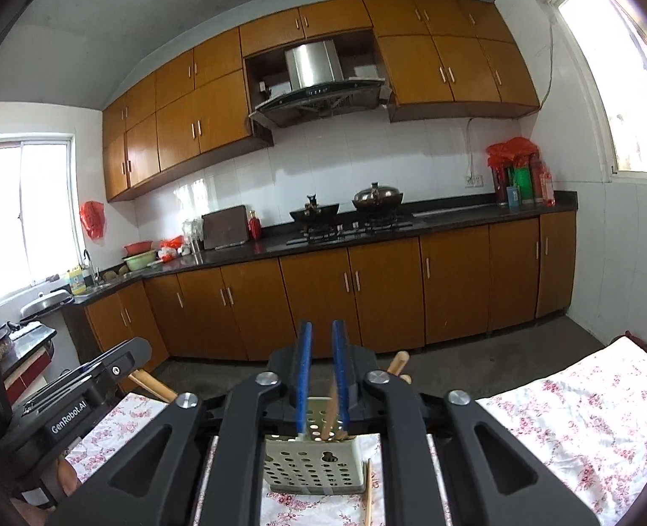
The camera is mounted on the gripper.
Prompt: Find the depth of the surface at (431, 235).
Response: 126.2 centimeters, roughly.

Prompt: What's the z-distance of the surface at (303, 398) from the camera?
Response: About 7.5 centimeters.

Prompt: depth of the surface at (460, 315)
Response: 133.8 centimeters.

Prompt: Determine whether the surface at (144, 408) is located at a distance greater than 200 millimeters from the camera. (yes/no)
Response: Yes.

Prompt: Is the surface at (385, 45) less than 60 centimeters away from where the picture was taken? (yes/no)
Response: No.

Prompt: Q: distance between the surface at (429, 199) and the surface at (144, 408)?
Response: I get 193.0 centimeters.

